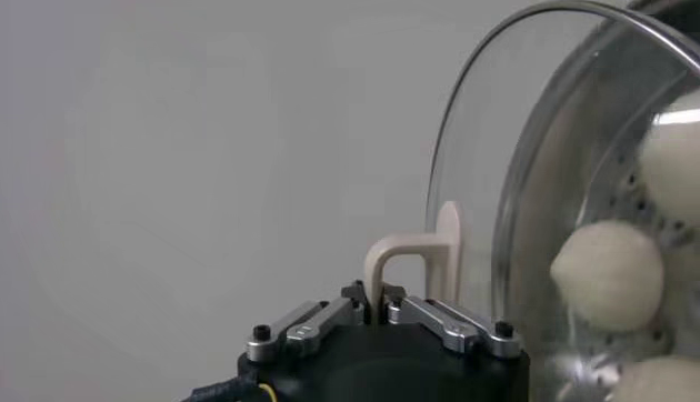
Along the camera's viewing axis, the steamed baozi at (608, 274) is 10.1 in out.
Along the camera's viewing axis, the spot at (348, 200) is 20.8 in out.
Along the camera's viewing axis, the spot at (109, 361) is 22.5 in out.
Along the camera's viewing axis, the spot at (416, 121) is 20.3 in out.
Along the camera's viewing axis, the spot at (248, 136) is 21.0 in out.
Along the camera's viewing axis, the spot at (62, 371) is 22.8 in out.
